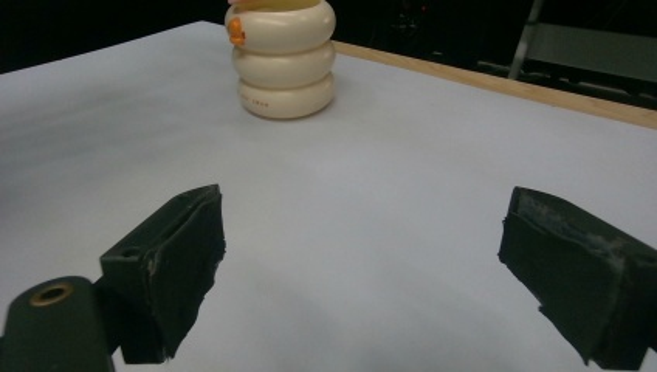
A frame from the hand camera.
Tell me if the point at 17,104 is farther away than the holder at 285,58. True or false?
true

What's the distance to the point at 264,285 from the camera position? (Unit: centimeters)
~19.4 cm

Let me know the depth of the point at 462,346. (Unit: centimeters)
~16.5 cm

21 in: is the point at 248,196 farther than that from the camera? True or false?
false

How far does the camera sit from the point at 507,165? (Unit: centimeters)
~27.5 cm

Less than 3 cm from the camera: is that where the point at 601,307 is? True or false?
false

